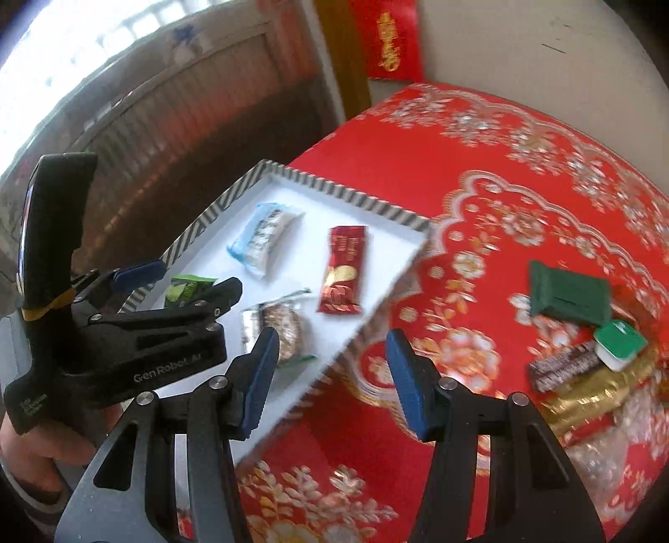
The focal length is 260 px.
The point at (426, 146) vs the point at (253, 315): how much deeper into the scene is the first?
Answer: The point at (426, 146) is farther from the camera than the point at (253, 315) by 10.4 cm.
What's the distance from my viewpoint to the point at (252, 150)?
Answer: The distance between the lens and the point at (252, 150) is 50.7 cm.
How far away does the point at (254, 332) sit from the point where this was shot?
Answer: The depth of the point at (254, 332) is 18.7 cm.
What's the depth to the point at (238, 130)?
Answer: Measured from the camera, the point at (238, 130) is 45.5 cm away.
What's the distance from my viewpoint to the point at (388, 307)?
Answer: The camera sees the point at (388, 307) at a depth of 18.8 cm.
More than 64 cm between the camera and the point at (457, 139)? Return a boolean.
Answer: False
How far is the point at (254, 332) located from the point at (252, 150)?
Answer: In the real scene, the point at (254, 332) and the point at (252, 150) are separated by 46.4 cm, point to point.
